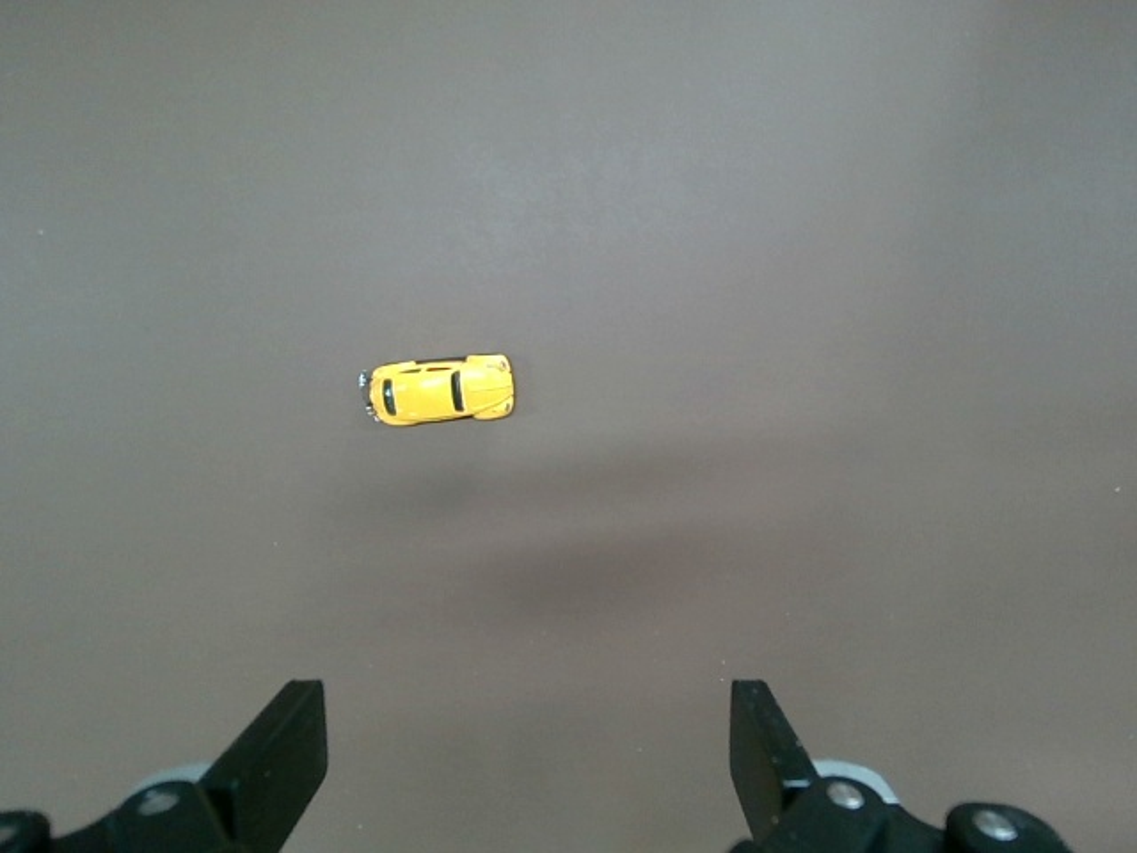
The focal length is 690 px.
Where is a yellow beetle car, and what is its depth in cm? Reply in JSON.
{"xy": [439, 390], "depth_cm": 49.1}
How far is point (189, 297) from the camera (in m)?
0.508
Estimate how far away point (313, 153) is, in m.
0.490
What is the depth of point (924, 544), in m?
0.547
